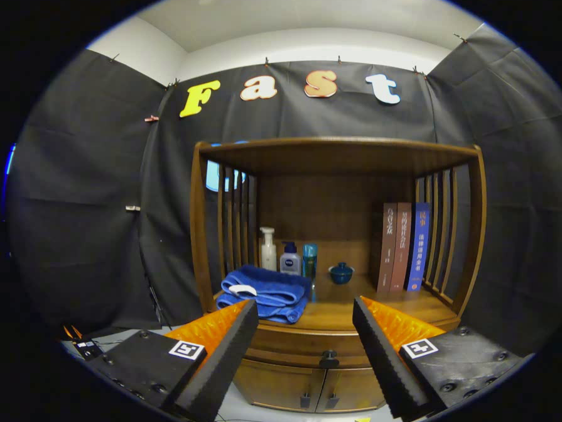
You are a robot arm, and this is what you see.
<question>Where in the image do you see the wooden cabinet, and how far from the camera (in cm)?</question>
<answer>(x=335, y=162), 44.8cm</answer>
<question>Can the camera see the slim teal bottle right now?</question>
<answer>yep</answer>
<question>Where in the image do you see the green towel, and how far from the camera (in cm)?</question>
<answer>This photo doesn't show any green towel.</answer>
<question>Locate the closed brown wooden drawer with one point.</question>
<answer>(x=301, y=345)</answer>
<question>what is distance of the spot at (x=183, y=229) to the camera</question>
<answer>approximately 113.4cm</answer>
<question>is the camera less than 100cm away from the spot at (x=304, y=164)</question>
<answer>yep</answer>
